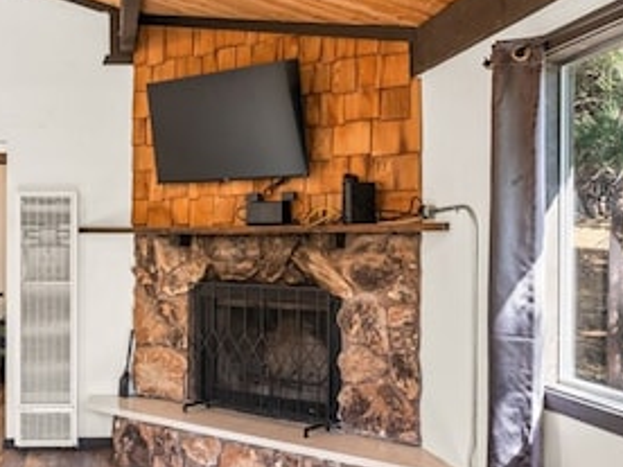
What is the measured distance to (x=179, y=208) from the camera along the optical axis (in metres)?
4.83

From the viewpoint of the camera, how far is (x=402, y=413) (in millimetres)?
3967

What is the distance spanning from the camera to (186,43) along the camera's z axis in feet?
15.9

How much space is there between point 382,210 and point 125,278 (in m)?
2.00

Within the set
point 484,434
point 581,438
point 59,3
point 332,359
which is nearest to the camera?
point 581,438

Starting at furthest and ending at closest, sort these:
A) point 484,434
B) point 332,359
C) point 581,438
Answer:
point 332,359 → point 484,434 → point 581,438

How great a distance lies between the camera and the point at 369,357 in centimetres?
409

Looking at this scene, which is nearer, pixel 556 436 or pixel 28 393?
pixel 556 436

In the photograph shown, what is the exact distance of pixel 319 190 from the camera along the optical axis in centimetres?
432

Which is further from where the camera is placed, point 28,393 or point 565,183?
point 28,393

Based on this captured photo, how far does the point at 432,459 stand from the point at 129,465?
2.04 metres

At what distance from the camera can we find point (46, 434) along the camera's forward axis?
4.82m

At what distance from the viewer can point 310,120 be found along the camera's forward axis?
4.38 meters

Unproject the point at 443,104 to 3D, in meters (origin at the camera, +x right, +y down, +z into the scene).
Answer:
(0.62, -0.63, 3.87)

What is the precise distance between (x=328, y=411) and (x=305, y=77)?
1.94 m

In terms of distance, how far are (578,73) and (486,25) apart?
0.46 metres

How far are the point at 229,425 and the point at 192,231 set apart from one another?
3.92 ft

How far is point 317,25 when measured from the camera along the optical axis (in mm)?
4277

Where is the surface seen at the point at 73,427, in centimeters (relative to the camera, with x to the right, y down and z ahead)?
(-168, 139, 487)

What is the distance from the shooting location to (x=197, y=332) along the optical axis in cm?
468

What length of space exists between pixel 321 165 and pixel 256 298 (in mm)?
896

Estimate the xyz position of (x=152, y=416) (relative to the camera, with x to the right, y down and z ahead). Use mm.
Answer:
(-989, 1145, 4384)

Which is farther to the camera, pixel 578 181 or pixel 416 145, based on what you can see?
pixel 416 145
